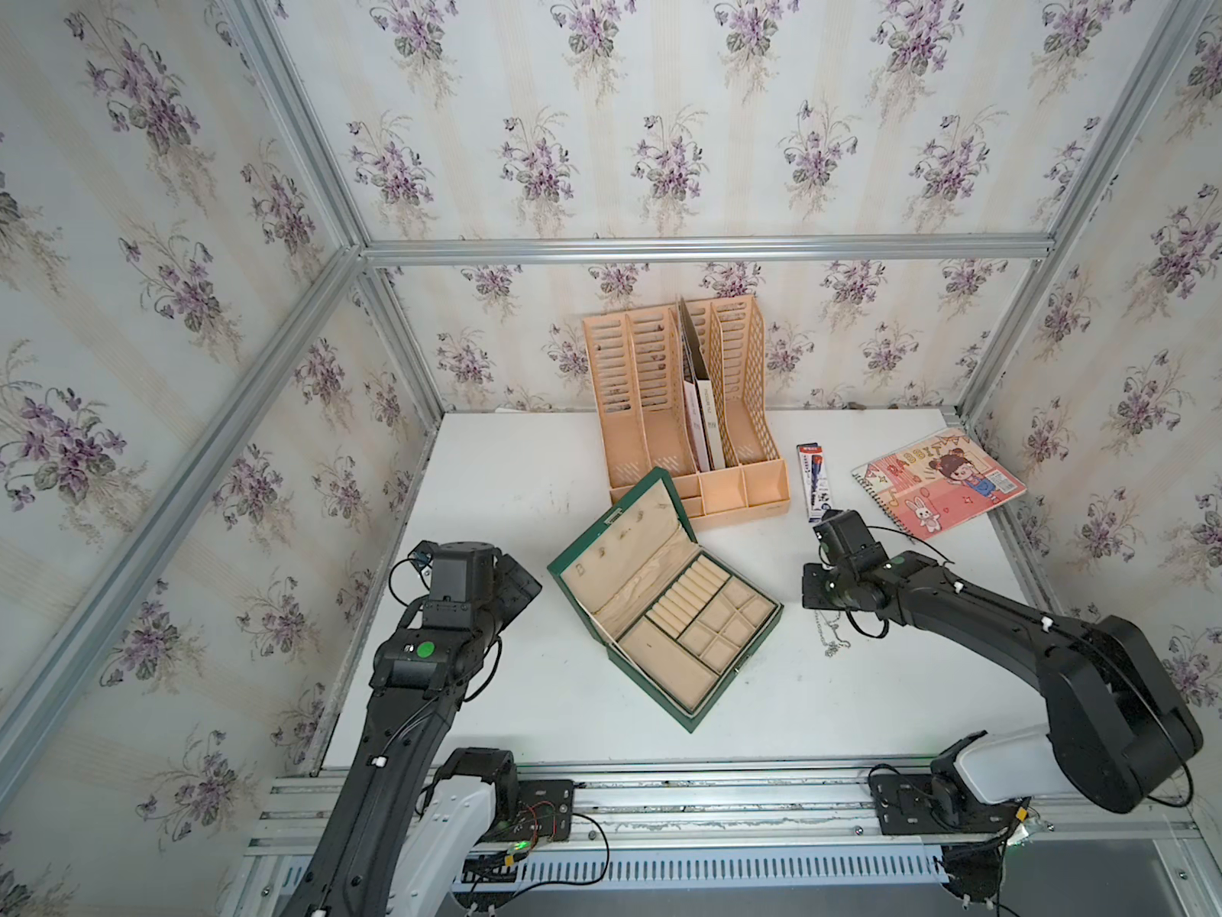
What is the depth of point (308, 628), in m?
0.852
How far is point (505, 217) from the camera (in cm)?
94.4
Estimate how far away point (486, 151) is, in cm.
87.2
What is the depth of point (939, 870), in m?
0.712
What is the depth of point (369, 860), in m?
0.411
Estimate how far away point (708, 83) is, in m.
0.810
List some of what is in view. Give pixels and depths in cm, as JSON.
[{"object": "peach plastic file organizer", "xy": [637, 364], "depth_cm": 113.1}, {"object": "books in file organizer", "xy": [703, 410], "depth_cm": 90.2}]
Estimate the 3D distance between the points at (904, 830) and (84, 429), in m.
1.025
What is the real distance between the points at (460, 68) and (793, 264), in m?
0.600
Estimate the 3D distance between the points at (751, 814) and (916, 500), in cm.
62.6
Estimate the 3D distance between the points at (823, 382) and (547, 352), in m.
0.596
